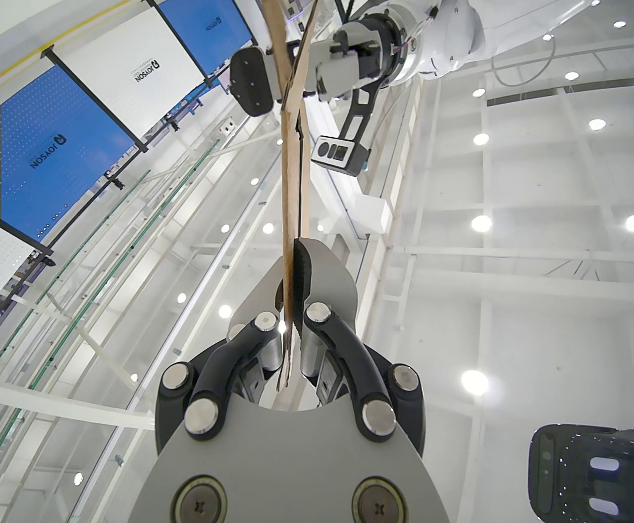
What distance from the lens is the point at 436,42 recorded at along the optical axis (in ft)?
0.732

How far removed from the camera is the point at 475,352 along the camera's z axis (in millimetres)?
2407

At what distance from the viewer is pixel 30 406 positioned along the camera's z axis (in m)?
2.100

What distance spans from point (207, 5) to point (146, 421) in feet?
17.836

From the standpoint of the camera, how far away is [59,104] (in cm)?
195.7

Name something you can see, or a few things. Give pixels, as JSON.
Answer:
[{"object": "carton", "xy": [292, 173]}]

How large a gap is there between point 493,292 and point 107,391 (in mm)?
5886

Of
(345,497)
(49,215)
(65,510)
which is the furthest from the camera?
(65,510)

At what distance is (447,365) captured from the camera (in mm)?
2498

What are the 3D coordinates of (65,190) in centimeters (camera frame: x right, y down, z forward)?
(-205.6, -63.7, 207.2)

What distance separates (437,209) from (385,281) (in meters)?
1.496

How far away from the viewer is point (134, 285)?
4.283 meters

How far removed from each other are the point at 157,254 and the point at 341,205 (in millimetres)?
3464

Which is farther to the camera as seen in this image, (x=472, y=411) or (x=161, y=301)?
(x=161, y=301)

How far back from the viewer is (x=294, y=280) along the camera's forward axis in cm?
11.4

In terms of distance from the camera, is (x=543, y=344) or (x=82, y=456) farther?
(x=82, y=456)

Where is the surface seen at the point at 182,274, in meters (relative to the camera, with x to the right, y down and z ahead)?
(-2.253, 0.274, 4.723)

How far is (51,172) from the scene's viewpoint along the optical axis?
198.4 centimetres
